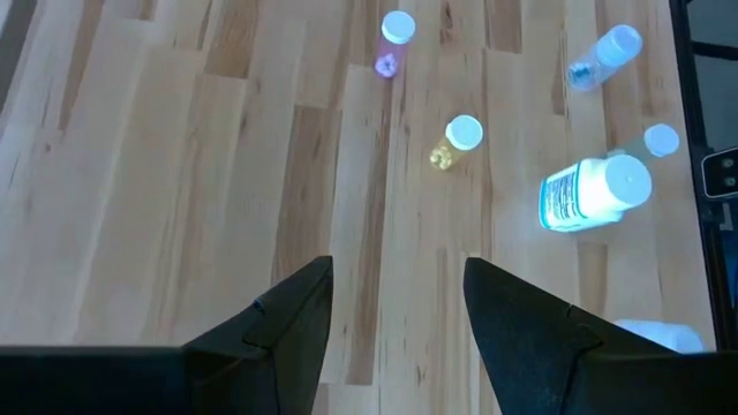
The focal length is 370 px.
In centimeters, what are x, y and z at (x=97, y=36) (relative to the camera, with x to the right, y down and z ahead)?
(-24.0, -15.3, 32.3)

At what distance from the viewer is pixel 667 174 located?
1.225 ft

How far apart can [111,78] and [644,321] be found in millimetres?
518

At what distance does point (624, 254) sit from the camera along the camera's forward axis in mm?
348

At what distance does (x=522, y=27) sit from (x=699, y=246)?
0.920 ft

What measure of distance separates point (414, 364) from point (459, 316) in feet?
0.180

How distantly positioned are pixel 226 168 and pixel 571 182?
0.284 meters

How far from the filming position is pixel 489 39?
1.245 ft

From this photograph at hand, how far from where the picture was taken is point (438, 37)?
372mm

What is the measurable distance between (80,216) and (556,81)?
0.449 metres

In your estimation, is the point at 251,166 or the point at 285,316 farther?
the point at 251,166

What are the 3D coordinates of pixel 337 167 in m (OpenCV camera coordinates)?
(-0.030, -0.038, 0.327)

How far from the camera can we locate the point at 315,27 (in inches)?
13.97

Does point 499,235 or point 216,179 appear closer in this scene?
point 216,179

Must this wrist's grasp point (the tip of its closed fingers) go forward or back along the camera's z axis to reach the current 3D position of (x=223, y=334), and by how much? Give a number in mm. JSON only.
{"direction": "back", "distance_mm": 48}

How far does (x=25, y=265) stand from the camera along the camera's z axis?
0.911ft

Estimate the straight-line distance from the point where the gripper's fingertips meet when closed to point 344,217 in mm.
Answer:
213

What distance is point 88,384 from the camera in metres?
0.034

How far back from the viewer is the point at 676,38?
1.355 feet

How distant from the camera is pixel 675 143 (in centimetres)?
30.9

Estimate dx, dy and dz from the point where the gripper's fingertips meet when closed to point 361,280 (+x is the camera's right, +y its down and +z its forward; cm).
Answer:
(-1.8, 3.9, 20.0)

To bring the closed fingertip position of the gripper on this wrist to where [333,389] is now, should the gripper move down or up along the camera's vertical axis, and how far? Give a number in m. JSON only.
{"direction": "down", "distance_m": 0.120}

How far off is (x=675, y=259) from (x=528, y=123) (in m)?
0.191

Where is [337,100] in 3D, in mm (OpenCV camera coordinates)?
(-31, -100, 341)

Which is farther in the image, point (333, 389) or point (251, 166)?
point (251, 166)
